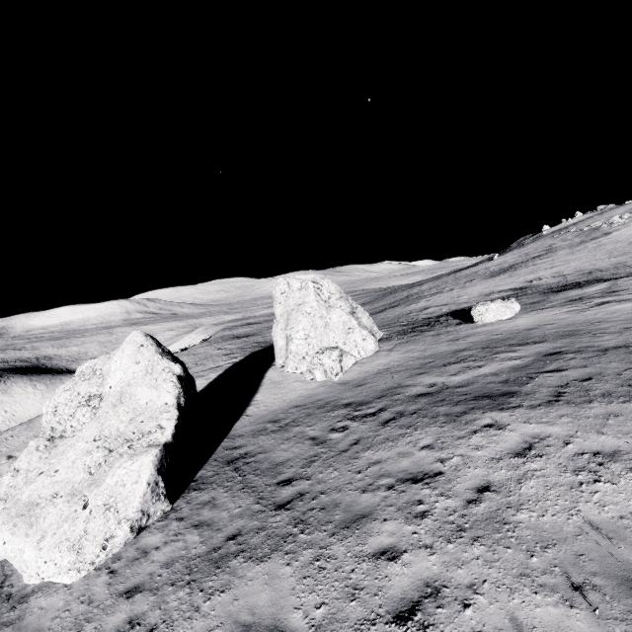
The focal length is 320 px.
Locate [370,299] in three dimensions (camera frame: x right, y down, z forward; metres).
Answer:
(12.17, -3.62, 70.19)

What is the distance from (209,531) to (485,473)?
694 centimetres

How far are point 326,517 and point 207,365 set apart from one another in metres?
28.5

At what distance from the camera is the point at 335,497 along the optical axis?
25.8 feet

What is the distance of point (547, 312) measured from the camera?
17922 millimetres

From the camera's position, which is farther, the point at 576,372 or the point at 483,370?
the point at 483,370

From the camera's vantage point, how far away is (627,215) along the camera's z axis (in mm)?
43781

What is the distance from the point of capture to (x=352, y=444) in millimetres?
9922

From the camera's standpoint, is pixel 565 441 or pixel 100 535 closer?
pixel 565 441

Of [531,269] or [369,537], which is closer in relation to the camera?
[369,537]

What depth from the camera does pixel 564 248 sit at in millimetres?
41219

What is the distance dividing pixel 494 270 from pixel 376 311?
1729cm

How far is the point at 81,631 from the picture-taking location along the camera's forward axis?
6.49 m

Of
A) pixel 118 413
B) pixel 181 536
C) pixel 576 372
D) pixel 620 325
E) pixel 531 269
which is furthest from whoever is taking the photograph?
pixel 531 269

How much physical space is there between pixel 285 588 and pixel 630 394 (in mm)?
9278

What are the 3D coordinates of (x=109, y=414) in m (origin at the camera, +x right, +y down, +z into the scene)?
(-7.54, 3.58, 11.52)

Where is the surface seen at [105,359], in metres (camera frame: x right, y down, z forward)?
(-8.61, 1.79, 12.90)

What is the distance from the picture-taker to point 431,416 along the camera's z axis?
970 cm

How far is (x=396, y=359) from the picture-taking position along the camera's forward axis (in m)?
16.9

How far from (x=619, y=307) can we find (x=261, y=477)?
60.4ft

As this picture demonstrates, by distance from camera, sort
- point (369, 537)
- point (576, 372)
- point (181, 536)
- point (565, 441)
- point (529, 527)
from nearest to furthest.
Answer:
point (529, 527) → point (369, 537) → point (565, 441) → point (181, 536) → point (576, 372)

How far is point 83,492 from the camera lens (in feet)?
30.7

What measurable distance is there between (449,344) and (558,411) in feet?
28.5
